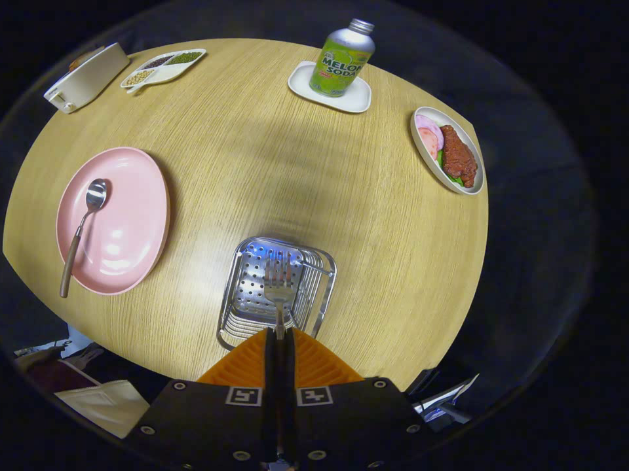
Q: checking depth order, the small white tray near column 360, row 101 or the pink plate near column 131, row 223 nearer the camera?
A: The pink plate is the nearer one.
Q: The table near column 263, row 163 is how far from the camera, in centimeters?
A: Around 24.3 cm.
Q: Say the depth of point column 268, row 183. [centimeters]
A: 24.4 cm from the camera.
Q: For the log: distance between the pink plate near column 131, row 223 and the table near column 263, row 163, in centimeters?
A: roughly 18.6 cm
Q: Determine whether point column 289, row 152 is located at a distance greater than 10 cm from the camera. Reply YES or NO.
A: YES
Q: Next: point column 265, row 349 or point column 448, row 186, which is closer to the camera?
A: Closer: point column 265, row 349
Q: Estimate the real-world distance between the small white tray near column 360, row 101 and point column 352, row 159. [centimeters]
A: Approximately 13.4 cm.
